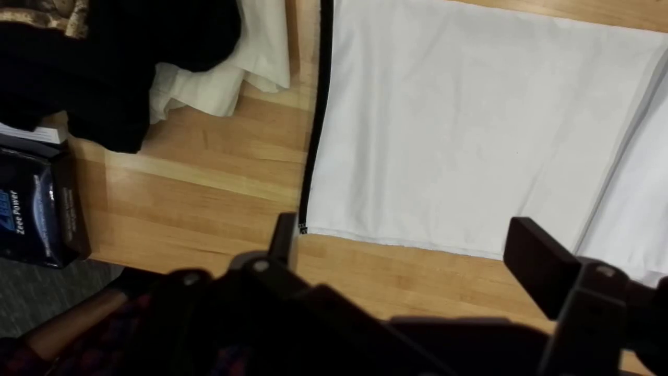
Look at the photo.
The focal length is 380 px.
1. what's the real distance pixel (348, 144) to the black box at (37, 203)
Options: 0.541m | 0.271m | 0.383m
0.383m
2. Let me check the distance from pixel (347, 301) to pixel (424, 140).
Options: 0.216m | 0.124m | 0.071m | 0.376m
0.376m
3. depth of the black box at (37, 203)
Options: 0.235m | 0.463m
0.463m
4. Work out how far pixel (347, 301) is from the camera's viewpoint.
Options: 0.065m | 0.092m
0.092m
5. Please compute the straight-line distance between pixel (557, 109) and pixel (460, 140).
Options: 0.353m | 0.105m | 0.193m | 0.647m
0.105m
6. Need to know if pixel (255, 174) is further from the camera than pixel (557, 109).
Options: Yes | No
Yes
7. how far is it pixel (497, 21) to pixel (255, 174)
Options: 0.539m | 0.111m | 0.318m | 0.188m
0.318m
